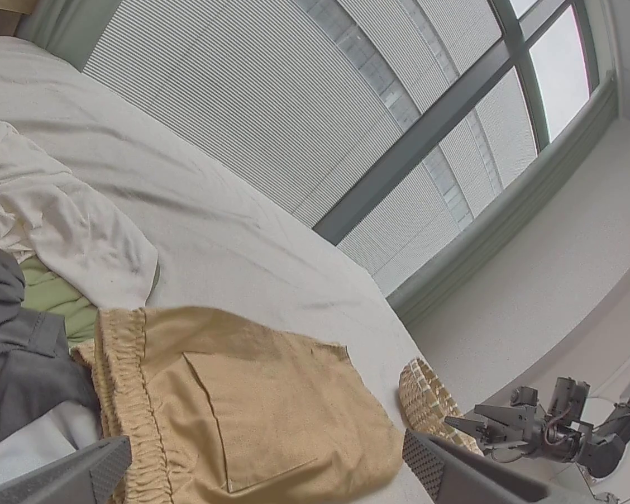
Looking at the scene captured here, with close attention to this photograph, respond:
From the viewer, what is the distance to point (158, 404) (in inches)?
6.04

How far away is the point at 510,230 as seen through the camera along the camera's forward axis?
6.295 ft

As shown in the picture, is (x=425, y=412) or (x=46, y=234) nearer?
(x=46, y=234)

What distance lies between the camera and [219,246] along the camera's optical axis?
496 mm

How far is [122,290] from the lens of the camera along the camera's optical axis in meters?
0.242

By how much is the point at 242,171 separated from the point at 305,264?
65.0 cm

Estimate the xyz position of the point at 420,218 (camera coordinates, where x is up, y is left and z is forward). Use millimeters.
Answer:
(211, -640, 1751)

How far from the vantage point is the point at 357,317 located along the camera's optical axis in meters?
0.841

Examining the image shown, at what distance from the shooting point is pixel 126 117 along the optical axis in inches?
25.80

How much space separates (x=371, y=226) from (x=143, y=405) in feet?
5.153

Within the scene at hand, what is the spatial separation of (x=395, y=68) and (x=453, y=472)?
1577mm

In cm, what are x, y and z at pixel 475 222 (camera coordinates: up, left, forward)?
(21.2, -104.4, 181.5)

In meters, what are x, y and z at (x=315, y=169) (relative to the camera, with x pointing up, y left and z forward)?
(0.403, -0.007, 1.422)

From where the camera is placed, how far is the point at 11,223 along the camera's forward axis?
159mm

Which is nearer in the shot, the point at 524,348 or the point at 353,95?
the point at 353,95

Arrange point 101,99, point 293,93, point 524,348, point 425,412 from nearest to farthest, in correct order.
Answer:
point 425,412 < point 101,99 < point 293,93 < point 524,348

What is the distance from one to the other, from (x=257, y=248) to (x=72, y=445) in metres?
0.533

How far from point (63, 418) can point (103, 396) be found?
29mm

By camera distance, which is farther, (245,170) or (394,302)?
(394,302)

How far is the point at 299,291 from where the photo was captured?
0.625m

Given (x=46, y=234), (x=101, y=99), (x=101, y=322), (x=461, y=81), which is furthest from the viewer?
(x=461, y=81)

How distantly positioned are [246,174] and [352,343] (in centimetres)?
92.5

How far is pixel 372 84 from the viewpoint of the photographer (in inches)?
50.65
